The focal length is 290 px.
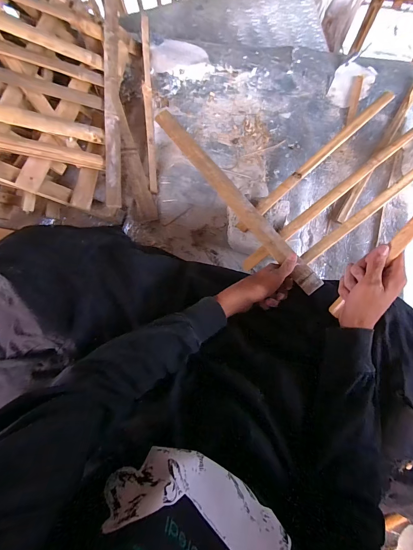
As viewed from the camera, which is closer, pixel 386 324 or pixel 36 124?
pixel 386 324

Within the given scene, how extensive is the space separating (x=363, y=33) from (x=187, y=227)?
52.92 inches

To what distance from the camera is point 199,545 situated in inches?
10.57

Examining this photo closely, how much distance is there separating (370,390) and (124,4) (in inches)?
76.87

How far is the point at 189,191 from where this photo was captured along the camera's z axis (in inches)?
27.11

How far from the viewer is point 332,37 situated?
114.6 centimetres

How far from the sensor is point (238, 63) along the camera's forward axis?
78.9 cm

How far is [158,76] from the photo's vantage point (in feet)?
2.527

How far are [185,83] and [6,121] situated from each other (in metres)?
0.435

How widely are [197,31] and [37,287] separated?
95.5 centimetres

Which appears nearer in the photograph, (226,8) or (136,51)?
(136,51)

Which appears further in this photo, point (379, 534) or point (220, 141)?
point (220, 141)

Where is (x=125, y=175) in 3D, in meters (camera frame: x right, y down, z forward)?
(-0.185, -0.233, 0.695)

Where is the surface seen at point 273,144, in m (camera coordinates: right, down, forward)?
(0.172, -0.329, 0.723)

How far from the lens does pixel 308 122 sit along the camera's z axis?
73.5 cm

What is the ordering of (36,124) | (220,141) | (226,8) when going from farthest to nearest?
(226,8), (220,141), (36,124)

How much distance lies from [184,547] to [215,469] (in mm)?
104

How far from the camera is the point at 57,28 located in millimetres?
709

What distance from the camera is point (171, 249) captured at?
0.657 metres

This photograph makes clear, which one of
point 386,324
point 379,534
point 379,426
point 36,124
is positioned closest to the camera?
point 379,534

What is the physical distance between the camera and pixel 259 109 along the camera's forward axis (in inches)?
29.54

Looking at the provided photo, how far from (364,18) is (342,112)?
866 mm

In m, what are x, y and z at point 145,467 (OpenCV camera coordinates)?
(-0.069, 0.223, 0.338)
